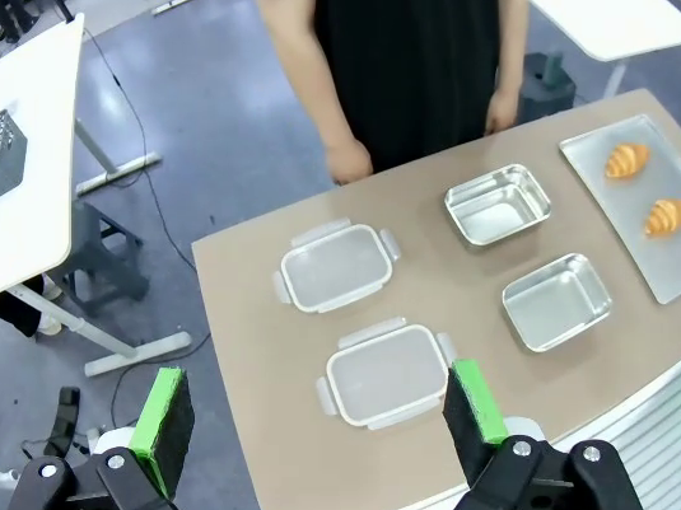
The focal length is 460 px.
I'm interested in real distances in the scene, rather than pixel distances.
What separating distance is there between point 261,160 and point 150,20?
5.756ft

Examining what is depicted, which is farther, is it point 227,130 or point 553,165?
point 227,130

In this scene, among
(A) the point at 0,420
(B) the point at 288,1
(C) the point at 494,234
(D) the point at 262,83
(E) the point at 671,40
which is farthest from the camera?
(D) the point at 262,83

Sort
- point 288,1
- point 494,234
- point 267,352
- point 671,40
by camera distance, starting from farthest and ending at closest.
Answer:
point 671,40 > point 494,234 > point 267,352 > point 288,1

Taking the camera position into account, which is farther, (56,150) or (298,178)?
(298,178)

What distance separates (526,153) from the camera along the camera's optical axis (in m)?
0.91

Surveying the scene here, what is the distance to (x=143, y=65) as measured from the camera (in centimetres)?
256.9

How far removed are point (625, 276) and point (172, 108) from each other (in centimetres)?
231.1

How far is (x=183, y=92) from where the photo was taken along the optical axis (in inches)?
94.09

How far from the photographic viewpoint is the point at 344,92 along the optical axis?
826 mm

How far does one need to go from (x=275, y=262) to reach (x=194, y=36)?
7.984ft

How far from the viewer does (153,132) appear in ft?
7.44

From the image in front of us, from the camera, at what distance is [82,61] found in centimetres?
272.7

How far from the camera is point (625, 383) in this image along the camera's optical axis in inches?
26.95

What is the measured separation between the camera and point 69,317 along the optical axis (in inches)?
51.27

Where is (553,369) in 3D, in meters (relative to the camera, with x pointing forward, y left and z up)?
(0.715, -0.363, -0.195)

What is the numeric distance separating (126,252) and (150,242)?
4.79 inches

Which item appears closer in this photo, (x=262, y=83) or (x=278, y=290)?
(x=278, y=290)

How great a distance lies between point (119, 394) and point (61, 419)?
0.987ft

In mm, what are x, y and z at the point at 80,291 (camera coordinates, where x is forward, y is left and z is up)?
(1885, 1188, -174)

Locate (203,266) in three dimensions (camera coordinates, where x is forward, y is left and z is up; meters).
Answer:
(0.865, 0.265, -0.023)

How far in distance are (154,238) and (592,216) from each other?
1.76 m

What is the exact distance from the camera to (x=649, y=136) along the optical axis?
90.8 centimetres
